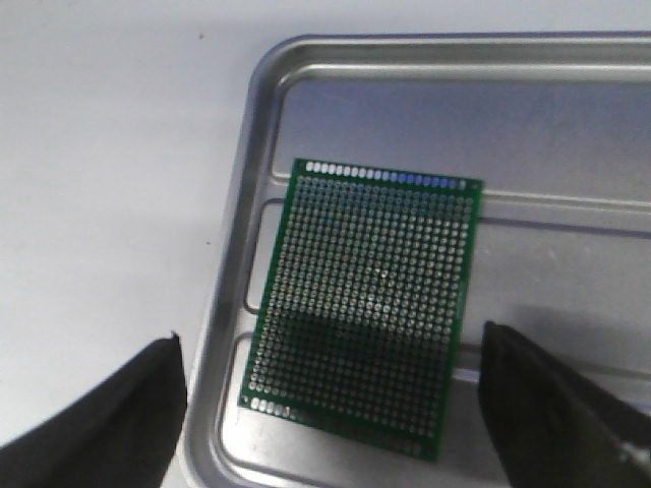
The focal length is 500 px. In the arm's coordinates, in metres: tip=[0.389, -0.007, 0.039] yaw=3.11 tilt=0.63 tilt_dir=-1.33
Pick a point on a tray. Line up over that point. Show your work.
Tray: pixel (229, 306)
Going straight down, the gripper lands at: (356, 367)
Error right in the picture: about -0.041 m
Error up in the picture: about 0.020 m
Picture right, in the arm's axes = (cos(yaw), sin(yaw)) = (cos(3.11), sin(3.11)) = (-1.000, 0.032)
Picture up, in the arm's axes = (-sin(yaw), cos(yaw)) = (-0.032, -1.000)
Move = error right * picture right + error up * picture up = -0.041 * (-1.000, 0.032) + 0.020 * (-0.032, -1.000) = (0.040, -0.021) m
Target = tip + move = (0.389, -0.007) + (0.040, -0.021) = (0.429, -0.028) m
Distance to move = sqrt(0.040^2 + (-0.021)^2) = 0.045 m
Lined up before the move (within 0.02 m)? 0.045 >= 0.02, so no
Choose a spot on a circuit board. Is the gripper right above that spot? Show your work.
Circuit board: pixel (366, 306)
Going straight down, the gripper lands at: (356, 367)
Error right in the picture: about 0.003 m
Error up in the picture: about 0.018 m
Picture right, in the arm's axes = (cos(yaw), sin(yaw)) = (cos(3.11), sin(3.11)) = (-1.000, 0.032)
Picture up, in the arm's axes = (-sin(yaw), cos(yaw)) = (-0.032, -1.000)
Move = error right * picture right + error up * picture up = 0.003 * (-1.000, 0.032) + 0.018 * (-0.032, -1.000) = (-0.004, -0.018) m
Target = tip + move = (0.389, -0.007) + (-0.004, -0.018) = (0.385, -0.025) m
Distance to move = sqrt((-0.004)^2 + (-0.018)^2) = 0.018 m
Lined up (within 0.02 m)? 0.018 < 0.02, so yes
